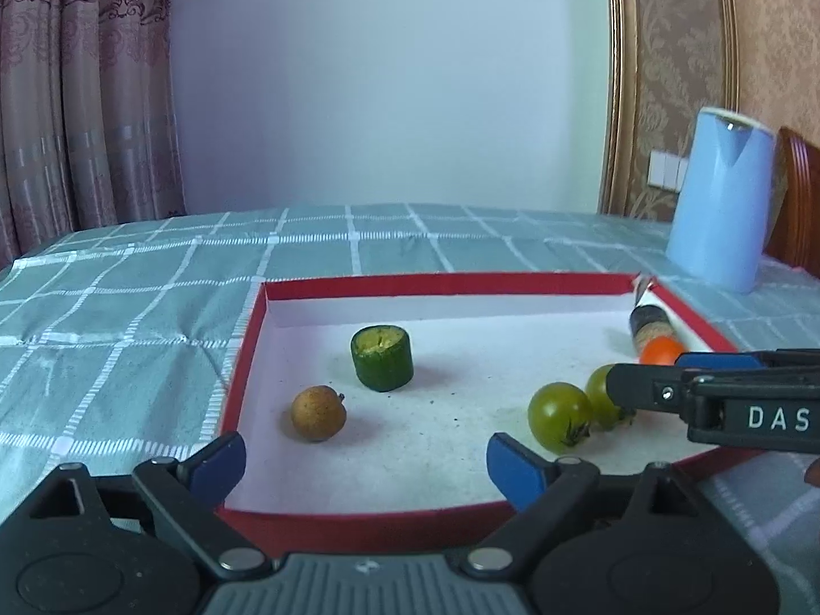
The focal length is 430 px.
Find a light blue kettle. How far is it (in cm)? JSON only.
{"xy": [717, 232], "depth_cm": 39.0}
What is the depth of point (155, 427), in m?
0.205
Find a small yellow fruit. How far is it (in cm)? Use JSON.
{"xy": [316, 412], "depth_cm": 19.2}
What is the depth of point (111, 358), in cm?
25.9
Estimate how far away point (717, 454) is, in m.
0.147
